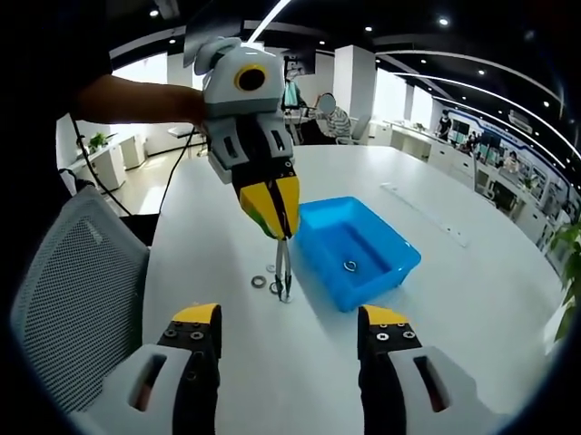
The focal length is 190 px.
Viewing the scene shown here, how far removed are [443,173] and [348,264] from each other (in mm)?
901

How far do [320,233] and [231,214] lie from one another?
17.0 centimetres

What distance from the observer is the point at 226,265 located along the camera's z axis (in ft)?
0.831

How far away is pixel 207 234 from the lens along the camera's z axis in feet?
1.000

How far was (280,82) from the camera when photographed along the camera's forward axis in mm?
143

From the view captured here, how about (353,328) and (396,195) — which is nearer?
(353,328)

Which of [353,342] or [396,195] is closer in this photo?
[353,342]

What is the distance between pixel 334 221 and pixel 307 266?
108 mm

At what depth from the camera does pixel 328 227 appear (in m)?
0.326

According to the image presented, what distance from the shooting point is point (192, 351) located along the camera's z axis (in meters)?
0.081

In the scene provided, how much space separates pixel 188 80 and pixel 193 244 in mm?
4182

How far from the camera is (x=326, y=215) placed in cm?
31.5

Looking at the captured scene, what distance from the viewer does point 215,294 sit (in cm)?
21.1

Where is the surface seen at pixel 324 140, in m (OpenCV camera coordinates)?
(0.398, -0.980, 2.162)

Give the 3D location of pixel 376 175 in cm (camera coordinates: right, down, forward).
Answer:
(27.7, -15.1, 57.3)

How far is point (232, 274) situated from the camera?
0.791 ft

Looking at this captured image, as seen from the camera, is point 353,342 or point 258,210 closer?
point 258,210

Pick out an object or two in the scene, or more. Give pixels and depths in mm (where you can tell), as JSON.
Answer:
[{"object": "grey mesh chair", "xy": [77, 300]}, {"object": "washers", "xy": [259, 282], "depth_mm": 233}, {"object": "tweezers", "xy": [283, 268]}]
